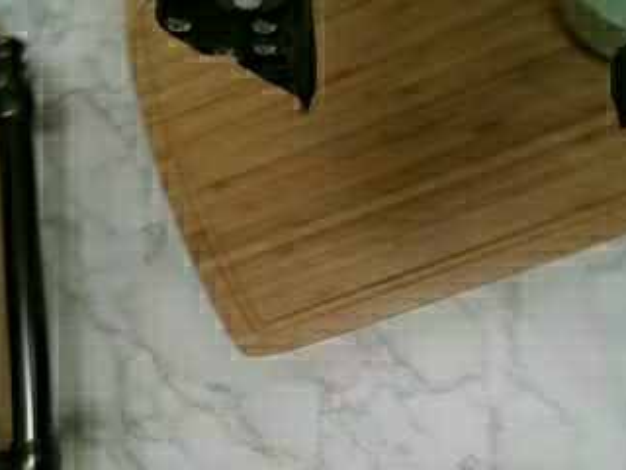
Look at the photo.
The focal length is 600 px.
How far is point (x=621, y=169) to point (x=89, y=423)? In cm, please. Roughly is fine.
Close to 40 cm.
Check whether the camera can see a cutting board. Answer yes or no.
yes
